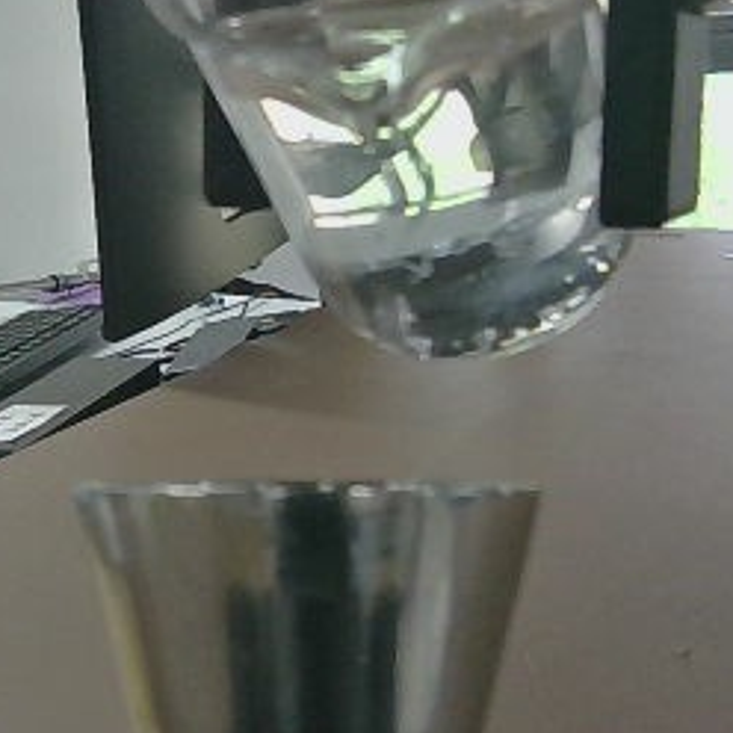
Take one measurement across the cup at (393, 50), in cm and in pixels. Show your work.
Physical size: about 6.4 cm
Opposite edges: (202, 68), (602, 32)
Size in the image = sqrt((602 - 202)^2 + (68 - 32)^2) = 402 px
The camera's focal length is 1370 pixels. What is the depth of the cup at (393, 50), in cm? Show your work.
Depth = focal length * physical size / size in the image = 1370 * 6.4 / 402 = 21.8 cm
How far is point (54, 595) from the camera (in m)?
0.65
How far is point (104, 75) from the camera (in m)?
0.96
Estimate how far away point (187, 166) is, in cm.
108.6
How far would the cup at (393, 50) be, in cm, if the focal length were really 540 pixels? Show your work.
Depth = focal length * physical size / size in the image = 540 * 6.4 / 402 = 8.6 cm
